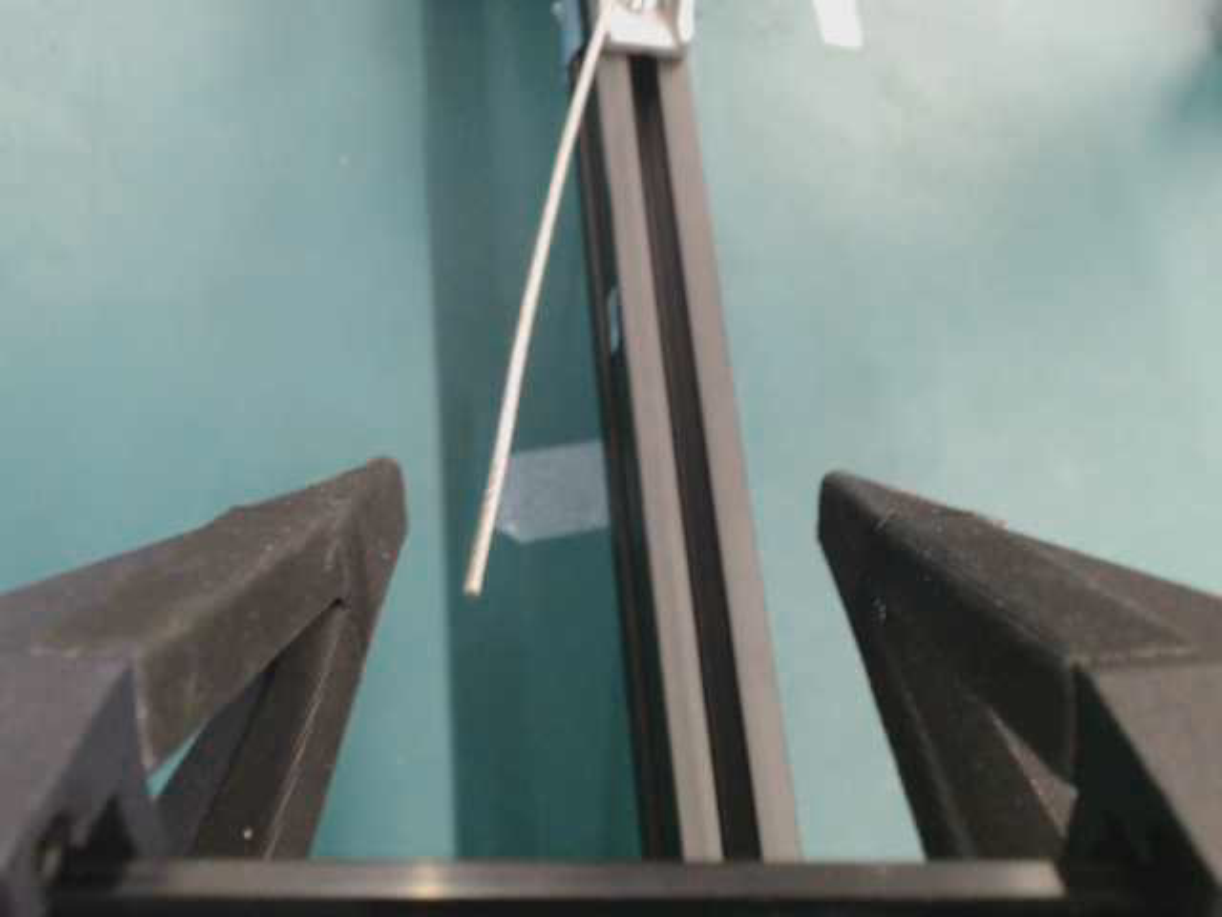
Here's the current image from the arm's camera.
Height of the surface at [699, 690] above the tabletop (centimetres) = 3.6
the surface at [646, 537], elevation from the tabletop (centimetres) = 3.6
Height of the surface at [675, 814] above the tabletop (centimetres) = 3.4
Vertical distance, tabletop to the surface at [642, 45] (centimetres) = 3.9
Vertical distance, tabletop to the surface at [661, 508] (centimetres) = 3.7
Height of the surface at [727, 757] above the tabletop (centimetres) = 3.2
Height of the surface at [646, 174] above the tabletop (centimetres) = 3.2
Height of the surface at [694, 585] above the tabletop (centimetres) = 3.4
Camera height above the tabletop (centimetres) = 21.3
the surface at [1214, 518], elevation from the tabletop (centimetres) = 0.0
